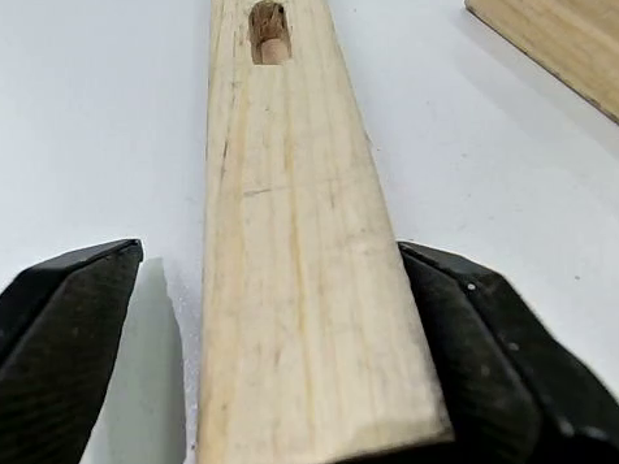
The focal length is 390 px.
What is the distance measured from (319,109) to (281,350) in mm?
57

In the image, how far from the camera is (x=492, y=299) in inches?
2.62

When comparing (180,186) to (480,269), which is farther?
(180,186)

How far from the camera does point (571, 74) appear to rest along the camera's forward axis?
0.142 metres

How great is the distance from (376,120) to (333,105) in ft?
0.129

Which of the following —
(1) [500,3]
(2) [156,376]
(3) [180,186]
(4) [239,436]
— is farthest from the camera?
(1) [500,3]

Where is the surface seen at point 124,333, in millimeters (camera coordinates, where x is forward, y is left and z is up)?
(92, 45, -25)

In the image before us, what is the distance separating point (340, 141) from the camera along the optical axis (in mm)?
87

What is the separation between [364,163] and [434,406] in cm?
4.8

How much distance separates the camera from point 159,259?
101mm

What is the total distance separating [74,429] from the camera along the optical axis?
0.065 metres

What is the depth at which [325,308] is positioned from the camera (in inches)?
2.56

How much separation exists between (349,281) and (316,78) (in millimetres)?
56

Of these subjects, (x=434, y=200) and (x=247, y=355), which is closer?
(x=247, y=355)

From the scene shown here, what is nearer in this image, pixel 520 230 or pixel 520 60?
pixel 520 230

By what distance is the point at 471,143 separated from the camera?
4.90 inches

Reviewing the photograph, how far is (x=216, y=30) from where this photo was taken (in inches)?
4.50

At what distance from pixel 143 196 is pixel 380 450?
0.296 feet

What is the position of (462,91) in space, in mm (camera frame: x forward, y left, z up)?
(138, -51, 47)

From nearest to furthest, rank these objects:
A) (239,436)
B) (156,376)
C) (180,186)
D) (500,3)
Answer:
(239,436) < (156,376) < (180,186) < (500,3)

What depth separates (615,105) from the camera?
133mm

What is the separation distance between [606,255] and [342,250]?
77 mm

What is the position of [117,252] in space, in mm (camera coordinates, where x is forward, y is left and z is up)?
(84, 43, -5)
